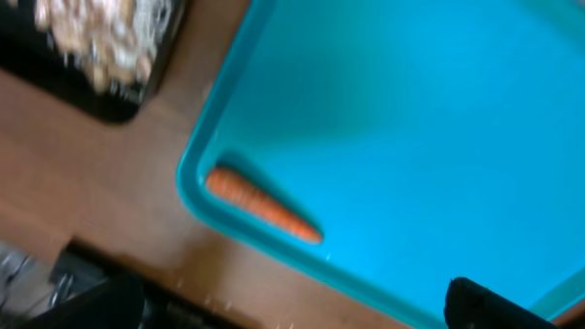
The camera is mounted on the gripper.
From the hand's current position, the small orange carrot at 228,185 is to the left.
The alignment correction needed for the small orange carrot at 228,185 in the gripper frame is 6 cm to the left and 6 cm down.
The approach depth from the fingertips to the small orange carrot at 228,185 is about 17 cm.
